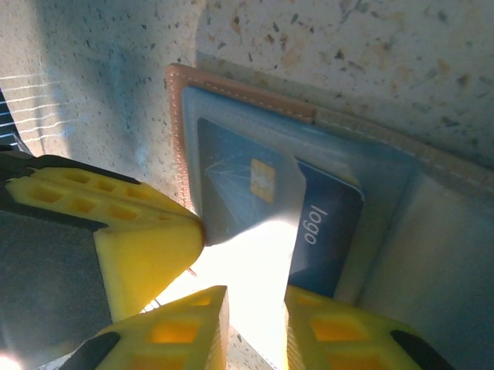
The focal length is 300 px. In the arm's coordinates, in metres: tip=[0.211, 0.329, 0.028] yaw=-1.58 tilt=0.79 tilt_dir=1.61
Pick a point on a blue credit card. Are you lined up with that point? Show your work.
Blue credit card: pixel (328, 223)
Going straight down, the gripper lands at: (271, 285)
Offset right in the image ≈ 0.018 m
Offset up in the image ≈ 0.031 m
Image right, in the arm's axes = (cos(yaw), sin(yaw)) = (cos(-1.58), sin(-1.58)) = (-0.009, -1.000)
Image up, in the arm's axes = (-sin(yaw), cos(yaw)) = (1.000, -0.009)
Move = offset right * image right + offset up * image up = 0.018 * (-0.009, -1.000) + 0.031 * (1.000, -0.009) = (0.031, -0.018) m
Goal = tip + move = (0.211, 0.329) + (0.031, -0.018) = (0.242, 0.311) m
Distance to move = sqrt(0.031^2 + (-0.018)^2) = 0.036 m
Lined up (within 0.02 m)? 0.036 >= 0.02, so no
